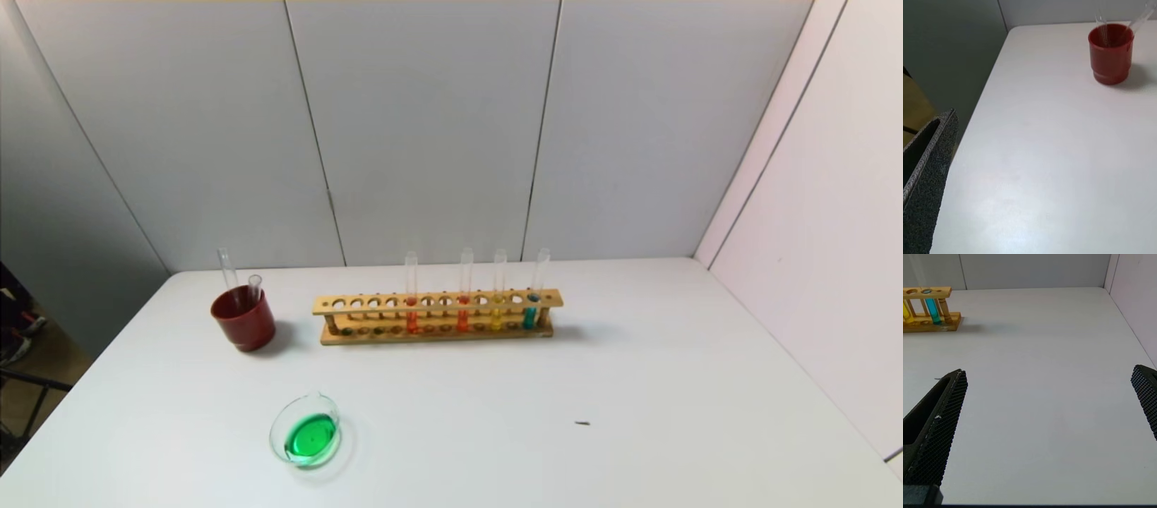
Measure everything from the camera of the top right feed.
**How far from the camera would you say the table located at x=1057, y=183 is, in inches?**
17.7 in.

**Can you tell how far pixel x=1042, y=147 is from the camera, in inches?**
Maybe 19.6 in.

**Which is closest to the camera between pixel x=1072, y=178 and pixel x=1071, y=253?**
Pixel x=1071, y=253 is closer.

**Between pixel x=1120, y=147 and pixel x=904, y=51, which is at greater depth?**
Pixel x=904, y=51 sits farther back.

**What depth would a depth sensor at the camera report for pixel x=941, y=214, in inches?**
Around 18.2 in.

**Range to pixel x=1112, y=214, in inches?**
Pixel x=1112, y=214 sits about 15.8 in away.

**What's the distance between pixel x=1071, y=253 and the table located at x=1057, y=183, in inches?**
Around 4.2 in, point to point.

